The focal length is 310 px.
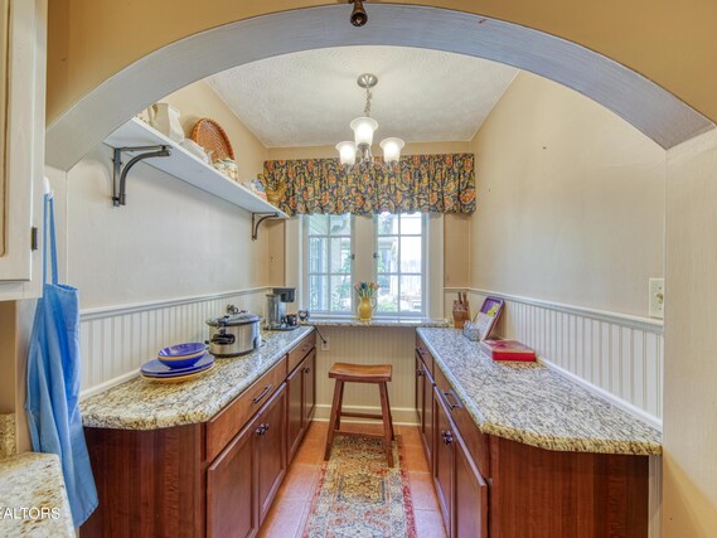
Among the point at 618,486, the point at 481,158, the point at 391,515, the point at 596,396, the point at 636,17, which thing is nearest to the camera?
the point at 636,17

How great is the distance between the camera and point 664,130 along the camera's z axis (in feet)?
2.80

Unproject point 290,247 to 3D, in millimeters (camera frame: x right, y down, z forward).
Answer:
(-661, -208, 2961)

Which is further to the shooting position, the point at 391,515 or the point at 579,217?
the point at 391,515

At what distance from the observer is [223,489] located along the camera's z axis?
44.0 inches

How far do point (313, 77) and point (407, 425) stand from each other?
279 centimetres

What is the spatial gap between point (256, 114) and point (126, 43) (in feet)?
5.47

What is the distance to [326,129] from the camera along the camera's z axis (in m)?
2.62

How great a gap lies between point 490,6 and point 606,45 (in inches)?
11.4

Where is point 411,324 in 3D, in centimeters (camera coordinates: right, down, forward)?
(45, 47, 267)

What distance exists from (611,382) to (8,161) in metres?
1.85

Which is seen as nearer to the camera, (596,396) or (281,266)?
(596,396)

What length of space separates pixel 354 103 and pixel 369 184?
74 centimetres

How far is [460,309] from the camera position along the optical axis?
2.66 m

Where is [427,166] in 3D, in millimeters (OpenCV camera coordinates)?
(616, -919, 2800)

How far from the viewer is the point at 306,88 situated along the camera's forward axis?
203cm

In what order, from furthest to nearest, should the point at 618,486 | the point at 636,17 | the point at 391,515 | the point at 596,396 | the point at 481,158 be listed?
1. the point at 481,158
2. the point at 391,515
3. the point at 596,396
4. the point at 618,486
5. the point at 636,17

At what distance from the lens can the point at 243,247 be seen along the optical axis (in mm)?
2501

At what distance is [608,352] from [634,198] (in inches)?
22.5

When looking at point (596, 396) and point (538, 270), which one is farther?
point (538, 270)

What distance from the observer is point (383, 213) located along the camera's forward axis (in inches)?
114

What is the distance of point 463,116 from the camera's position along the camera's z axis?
7.94 feet

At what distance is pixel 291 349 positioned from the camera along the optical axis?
2.00 meters
